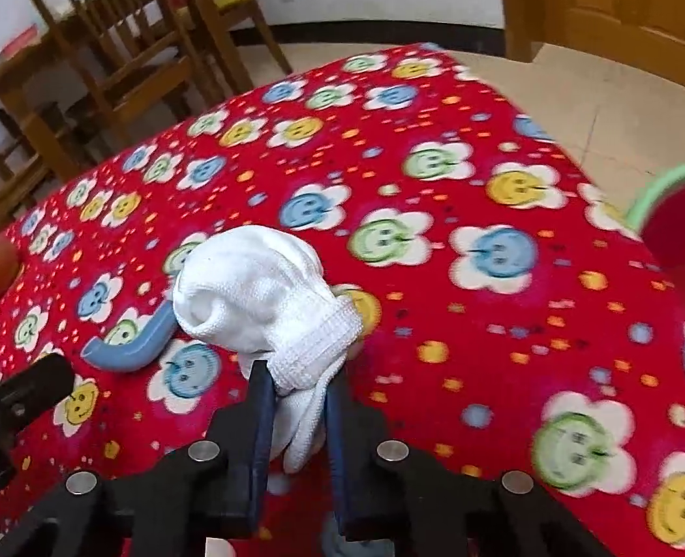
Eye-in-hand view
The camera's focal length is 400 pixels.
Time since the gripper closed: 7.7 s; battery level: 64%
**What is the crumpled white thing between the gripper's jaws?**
A piece of white fabric

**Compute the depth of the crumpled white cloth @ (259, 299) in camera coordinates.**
The depth is 118 millimetres.

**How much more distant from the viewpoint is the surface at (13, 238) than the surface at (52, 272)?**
Roughly 71 millimetres farther from the camera.

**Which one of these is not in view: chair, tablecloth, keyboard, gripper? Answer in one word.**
Keyboard

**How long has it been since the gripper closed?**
It has been 7.7 s since the gripper closed.

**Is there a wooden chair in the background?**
Yes, at the upper left

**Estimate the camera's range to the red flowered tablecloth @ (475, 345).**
Close to 143 millimetres.

